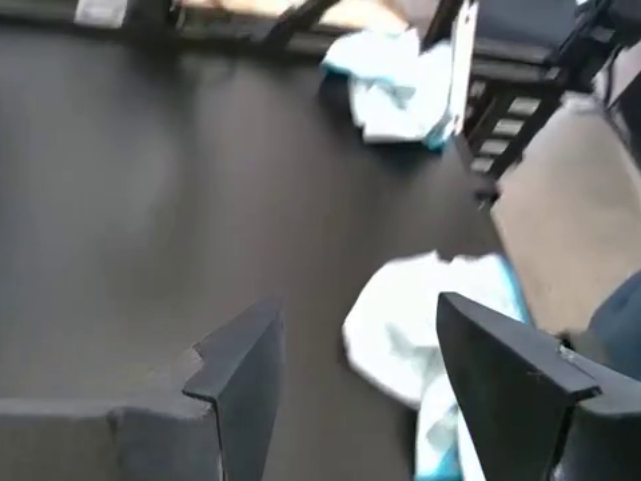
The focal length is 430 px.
<question>farther from camera: the spot at pixel (183, 370) than the spot at pixel (602, 243)? (yes/no)</question>
<answer>No</answer>
<question>In terms of depth, which comes first from the camera: the spot at pixel (88, 324) or the spot at pixel (23, 155)?</question>
<answer>The spot at pixel (88, 324)</answer>
<question>Could you check which is nearer to the camera, the spot at pixel (568, 91) or the spot at pixel (358, 123)?</question>
<answer>The spot at pixel (358, 123)</answer>
